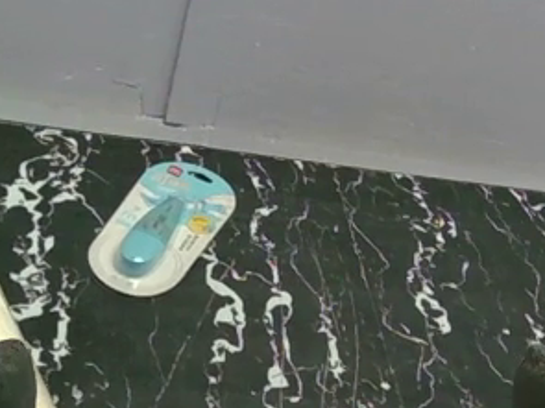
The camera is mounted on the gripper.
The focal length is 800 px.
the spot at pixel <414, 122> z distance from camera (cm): 76.7
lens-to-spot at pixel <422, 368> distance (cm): 58.1
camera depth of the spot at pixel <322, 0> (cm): 68.0
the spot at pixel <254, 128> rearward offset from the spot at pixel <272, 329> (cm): 17.4
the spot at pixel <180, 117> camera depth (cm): 72.7
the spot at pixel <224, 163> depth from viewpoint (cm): 71.1
